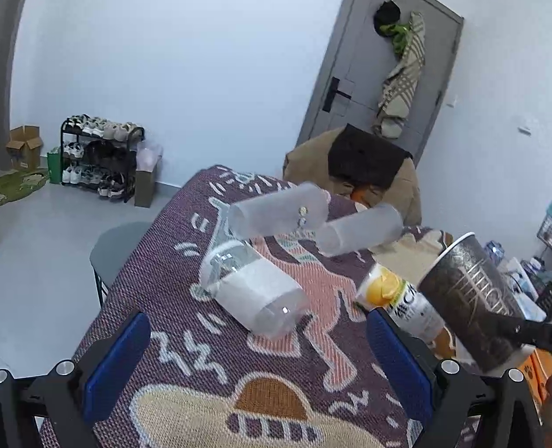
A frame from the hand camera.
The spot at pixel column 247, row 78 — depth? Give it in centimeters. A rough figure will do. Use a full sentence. Looking through the camera, the spot at pixel column 247, row 78 is about 154 cm away.
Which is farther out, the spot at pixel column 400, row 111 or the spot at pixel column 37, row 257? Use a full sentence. Between the spot at pixel column 400, row 111 and the spot at pixel column 37, row 257, the one lying at greater depth is the spot at pixel column 400, row 111.
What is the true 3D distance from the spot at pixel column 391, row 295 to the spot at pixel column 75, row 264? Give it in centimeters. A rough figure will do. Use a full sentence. The Euclidean distance from the spot at pixel column 391, row 295 to the spot at pixel column 75, row 264 measures 148 cm.
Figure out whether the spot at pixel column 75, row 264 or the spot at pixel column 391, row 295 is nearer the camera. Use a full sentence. Comparing the spot at pixel column 391, row 295 and the spot at pixel column 75, row 264, the smaller distance from the camera belongs to the spot at pixel column 391, row 295.
